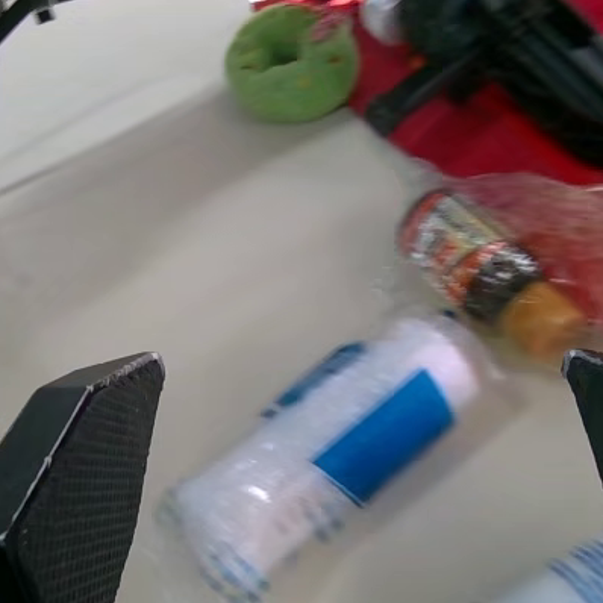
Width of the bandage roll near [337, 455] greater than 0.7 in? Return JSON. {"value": true}
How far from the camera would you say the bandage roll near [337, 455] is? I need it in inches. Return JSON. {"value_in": 6.7}
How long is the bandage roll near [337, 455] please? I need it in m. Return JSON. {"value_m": 0.105}
